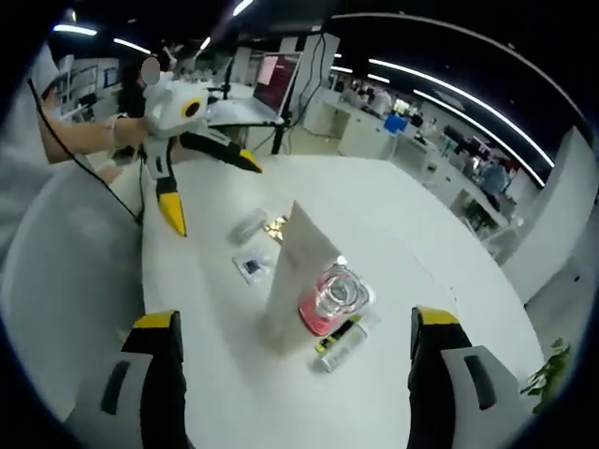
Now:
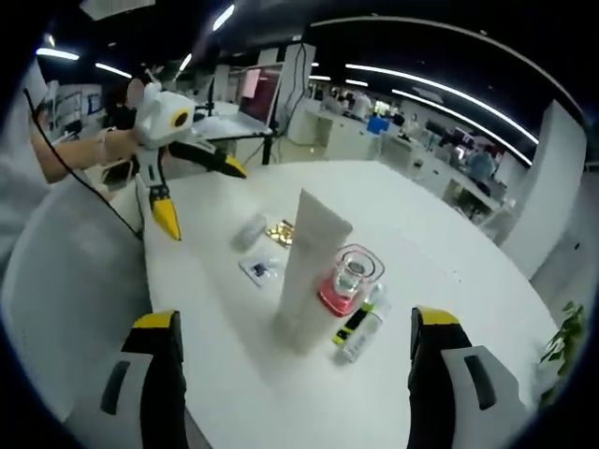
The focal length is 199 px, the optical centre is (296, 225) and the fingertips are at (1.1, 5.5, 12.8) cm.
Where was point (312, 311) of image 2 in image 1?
[293, 324]
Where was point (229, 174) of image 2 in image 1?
[243, 168]
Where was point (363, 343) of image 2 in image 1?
[345, 354]
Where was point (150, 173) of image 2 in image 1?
[157, 165]
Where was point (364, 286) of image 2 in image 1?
[342, 314]
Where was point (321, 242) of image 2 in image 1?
[308, 261]
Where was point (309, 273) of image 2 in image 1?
[295, 287]
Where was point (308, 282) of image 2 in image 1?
[294, 295]
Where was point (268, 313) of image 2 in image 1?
[256, 312]
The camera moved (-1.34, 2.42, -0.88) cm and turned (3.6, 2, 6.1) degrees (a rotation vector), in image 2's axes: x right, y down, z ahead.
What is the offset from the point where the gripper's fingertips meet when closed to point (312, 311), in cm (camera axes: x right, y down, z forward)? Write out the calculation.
Match in image 1: (293, 324)
Lens distortion: too large to triangulate
Estimated depth ≈ 18.1 cm
Right of the camera ≈ 1.6 cm
Down from the camera ≈ 8.4 cm
From the fingertips = (right, down, depth) - fingertips = (1.6, 8.4, 18.1) - (1.1, 5.5, 12.8) = (0.5, 2.9, 5.3) cm
Would closing now pinch that exact spot? no
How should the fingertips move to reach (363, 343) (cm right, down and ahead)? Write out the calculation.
Match in image 1: (345, 354)
Lens distortion: too large to triangulate
Estimated depth ≈ 21.9 cm
Right of the camera ≈ 9.0 cm
Down from the camera ≈ 15.6 cm
From the fingertips = (right, down, depth) - fingertips = (9.0, 15.6, 21.9) - (1.1, 5.5, 12.8) = (7.9, 10.1, 9.1) cm
Would closing now pinch that exact spot? no
